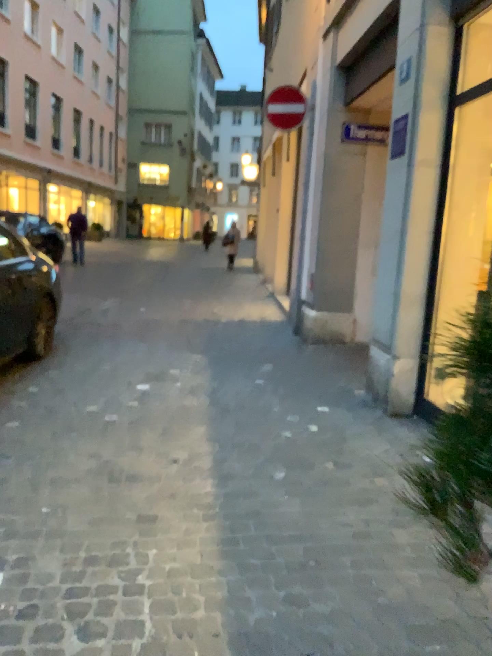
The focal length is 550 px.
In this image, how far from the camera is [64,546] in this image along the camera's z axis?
223 cm

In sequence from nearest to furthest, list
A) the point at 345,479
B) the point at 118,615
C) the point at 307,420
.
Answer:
the point at 118,615 < the point at 345,479 < the point at 307,420

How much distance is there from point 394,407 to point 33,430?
7.69ft

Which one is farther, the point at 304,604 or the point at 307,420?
the point at 307,420

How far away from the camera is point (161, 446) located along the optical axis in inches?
128

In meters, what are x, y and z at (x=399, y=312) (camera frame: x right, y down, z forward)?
(1.11, -0.06, 3.93)

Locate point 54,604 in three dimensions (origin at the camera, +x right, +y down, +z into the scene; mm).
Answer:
(-653, 970, 1882)

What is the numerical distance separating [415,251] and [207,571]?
2.59m

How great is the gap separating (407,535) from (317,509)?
416 millimetres

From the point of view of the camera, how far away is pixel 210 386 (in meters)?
4.40

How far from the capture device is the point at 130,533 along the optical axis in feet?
7.65

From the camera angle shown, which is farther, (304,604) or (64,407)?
(64,407)

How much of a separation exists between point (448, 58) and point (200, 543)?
334 centimetres

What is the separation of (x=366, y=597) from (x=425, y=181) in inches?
107

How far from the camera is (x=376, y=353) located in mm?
4387

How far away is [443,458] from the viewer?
2.26ft

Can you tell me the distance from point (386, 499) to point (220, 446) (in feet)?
3.36

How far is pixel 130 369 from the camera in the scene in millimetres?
4793

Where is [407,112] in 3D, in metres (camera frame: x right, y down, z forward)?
(1.11, -1.42, 3.77)

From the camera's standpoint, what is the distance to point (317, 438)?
3.45m

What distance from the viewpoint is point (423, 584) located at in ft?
6.72

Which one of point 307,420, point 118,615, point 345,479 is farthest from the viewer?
point 307,420
